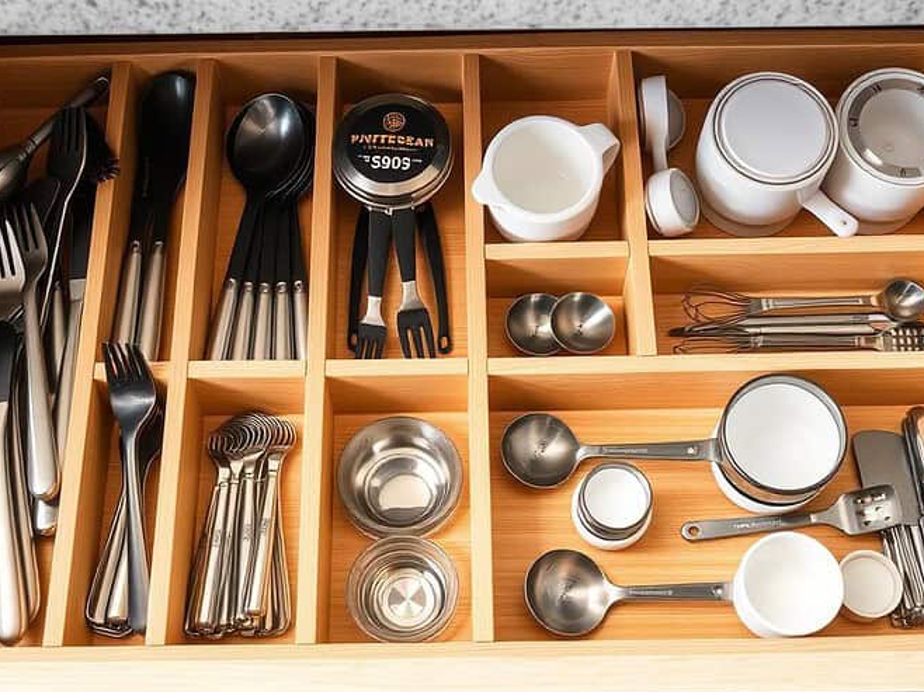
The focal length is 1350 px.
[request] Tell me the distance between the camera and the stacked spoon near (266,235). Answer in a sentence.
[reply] The camera is 95.9 centimetres from the stacked spoon near (266,235).
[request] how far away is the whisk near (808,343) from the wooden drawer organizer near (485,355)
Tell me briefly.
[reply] Straight line: 23.0 centimetres.
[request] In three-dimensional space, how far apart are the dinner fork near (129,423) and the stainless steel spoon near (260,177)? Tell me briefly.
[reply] Somewhere around 21.0 centimetres.
